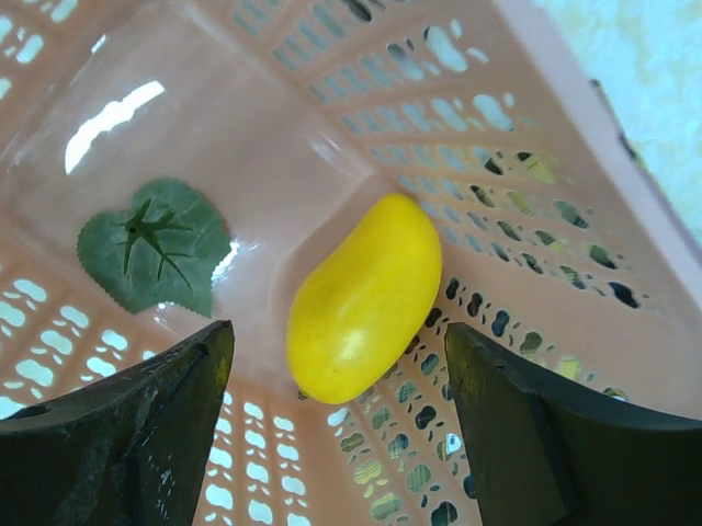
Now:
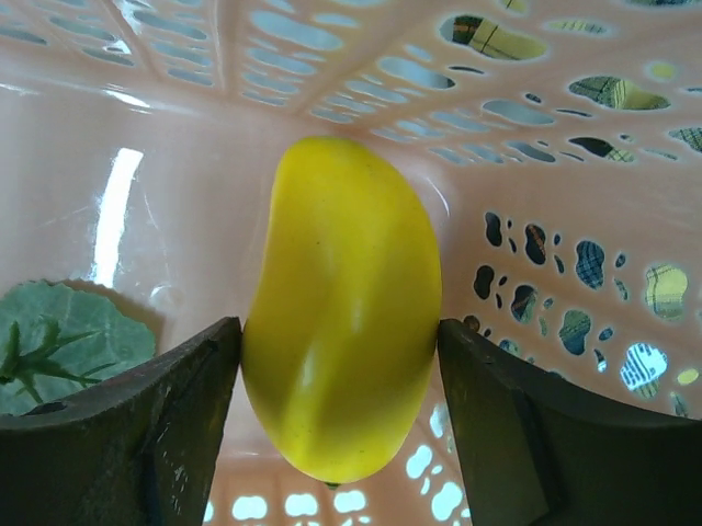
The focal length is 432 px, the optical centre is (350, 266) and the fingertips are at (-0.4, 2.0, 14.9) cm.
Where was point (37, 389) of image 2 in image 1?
[132, 248]
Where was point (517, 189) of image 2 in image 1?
[479, 270]
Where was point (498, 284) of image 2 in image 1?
[441, 321]
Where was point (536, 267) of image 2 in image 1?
[469, 317]
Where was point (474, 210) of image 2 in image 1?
[446, 273]
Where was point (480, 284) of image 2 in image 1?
[430, 318]
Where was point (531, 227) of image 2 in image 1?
[476, 294]
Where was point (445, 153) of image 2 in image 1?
[449, 233]
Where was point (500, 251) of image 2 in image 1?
[451, 302]
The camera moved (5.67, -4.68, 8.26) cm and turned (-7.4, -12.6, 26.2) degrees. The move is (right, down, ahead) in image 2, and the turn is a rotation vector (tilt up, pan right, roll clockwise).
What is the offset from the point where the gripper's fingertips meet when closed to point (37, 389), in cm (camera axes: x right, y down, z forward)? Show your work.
Match in image 1: (132, 248)
Lens distortion: small
Without the rotation = (132, 248) rotated by (7.4, 12.6, -26.2) degrees = (239, 268)
Shift in x = 239 - 37 = 202 px
Pixels from centre = 239 - 350 = -111 px
Depth = (focal length * move right - pixels from centre * move ahead) / shift = (432 * 5.67 - (-111) * 8.26) / 202 = (2449.44 - (-916.86)) / 202 = 3366.3 / 202 = 16.7 cm
Right of the camera ≈ -12.3 cm
Down from the camera ≈ 4.8 cm
Offset = (right, down, depth) - fingertips = (-12.3, 4.8, 16.7) - (-0.4, 2.0, 14.9) = (-11.9, 2.8, 1.8) cm
Between the fingers? no
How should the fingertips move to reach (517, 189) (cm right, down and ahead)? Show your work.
Match in image 1: (479, 270)
Lens distortion: small
Without the rotation = (479, 270) rotated by (7.4, 12.6, -26.2) degrees = (565, 126)
Shift in y = 126 - 189 = -63 px
Pixels from centre = 126 - 266 = -140 px
Depth = (focal length * move down - pixels from centre * move ahead) / shift = (432 * (-4.68) - (-140) * 8.26) / (-63) = (-2021.76 - (-1156.4)) / (-63) = -865.36 / (-63) = 13.7 cm
Right of the camera = (x - centre x) * depth / focal length = (517 - 350) * 13.7 / 432 = 5.3 cm
Down from the camera = (y - centre y) * depth / focal length = (189 - 266) * 13.7 / 432 = -2.4 cm
Offset = (right, down, depth) - fingertips = (5.3, -2.4, 13.7) - (-0.4, 2.0, 14.9) = (5.7, -4.4, -1.2) cm
Between the fingers? no
